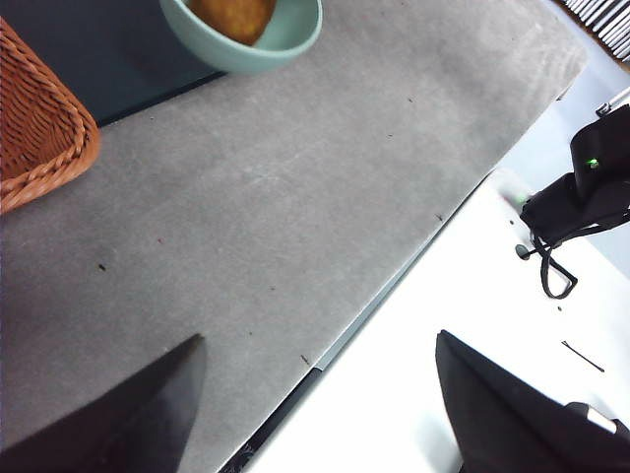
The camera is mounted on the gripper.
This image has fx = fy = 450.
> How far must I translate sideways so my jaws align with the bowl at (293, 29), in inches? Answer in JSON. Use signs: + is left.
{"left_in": 1.1}
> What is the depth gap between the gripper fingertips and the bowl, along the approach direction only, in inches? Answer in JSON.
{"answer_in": 13.3}
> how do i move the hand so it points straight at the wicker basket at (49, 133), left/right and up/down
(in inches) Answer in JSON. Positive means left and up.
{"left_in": 7.0, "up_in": 1.3}
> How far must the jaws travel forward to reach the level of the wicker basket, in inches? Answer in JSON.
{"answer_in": 7.5}
